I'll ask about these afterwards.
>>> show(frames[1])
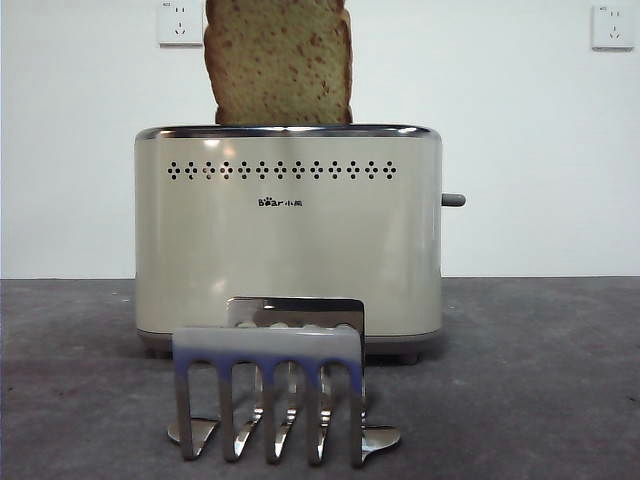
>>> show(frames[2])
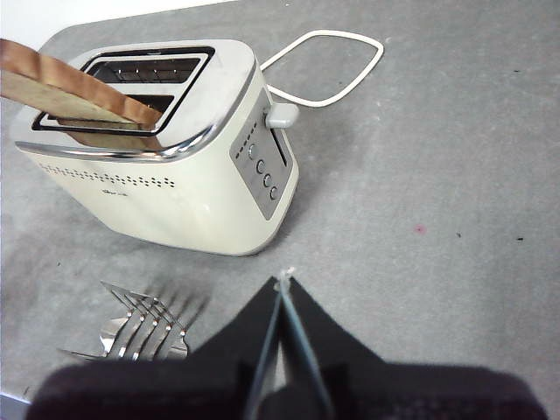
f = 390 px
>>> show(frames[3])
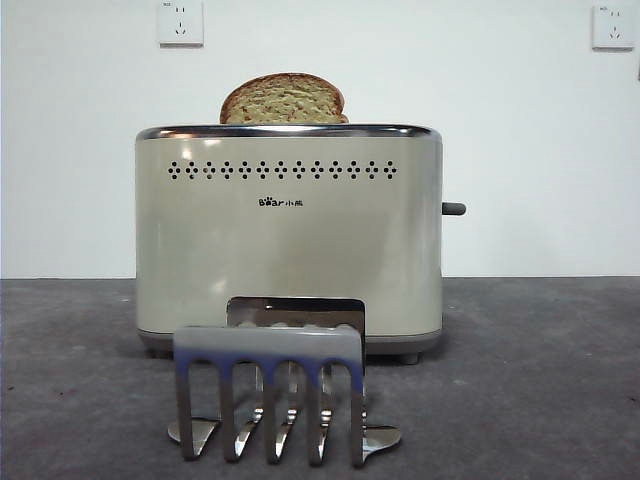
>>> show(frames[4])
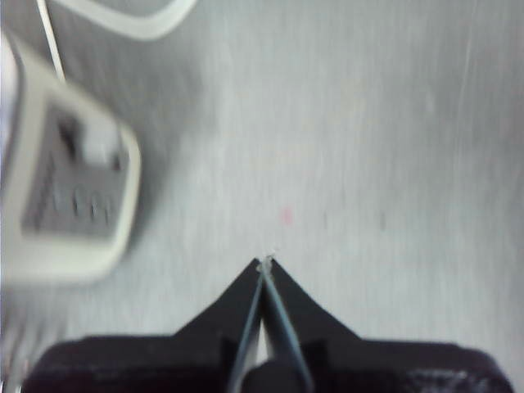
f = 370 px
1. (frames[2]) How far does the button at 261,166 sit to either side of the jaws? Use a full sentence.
I need to move sideways to line up with the button at 261,166, and the move is 0.9 inches left.
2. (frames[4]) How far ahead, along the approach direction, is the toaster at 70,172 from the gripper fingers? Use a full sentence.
The approach depth from the fingertips to the toaster at 70,172 is about 4.7 inches.
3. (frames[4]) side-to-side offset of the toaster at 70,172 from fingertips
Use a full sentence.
The off-center distance of the toaster at 70,172 from the gripper centerline is 5.2 inches left.
